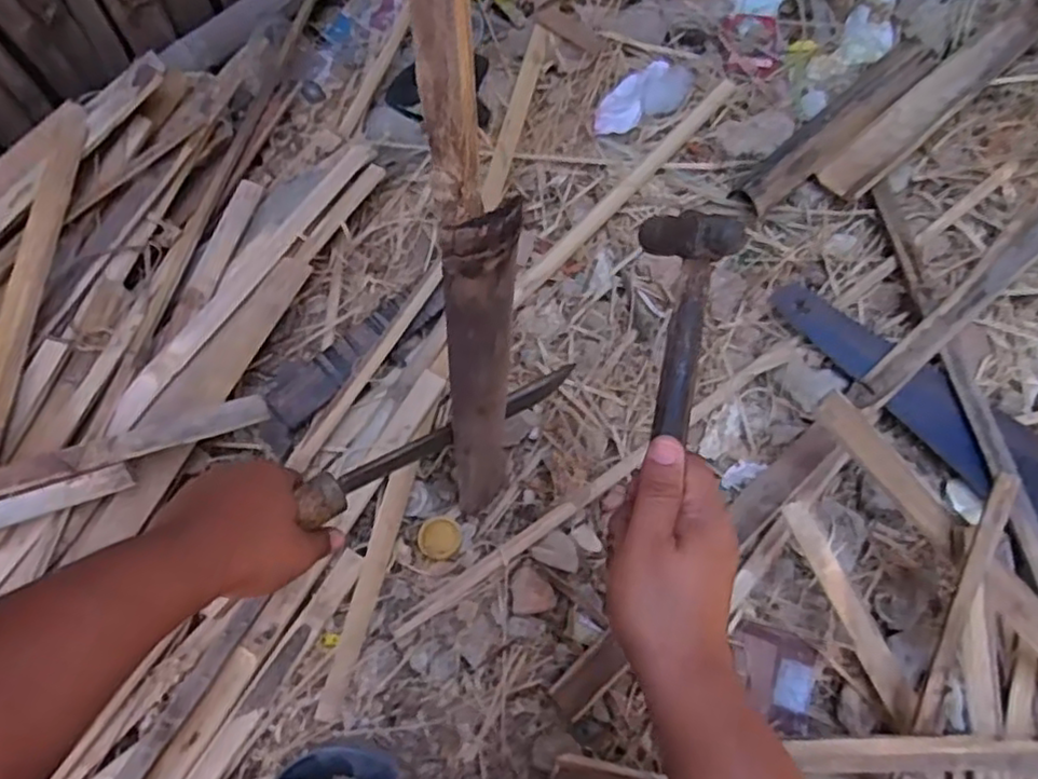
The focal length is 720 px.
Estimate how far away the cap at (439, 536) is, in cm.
66.8
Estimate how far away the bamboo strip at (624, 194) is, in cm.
78.2
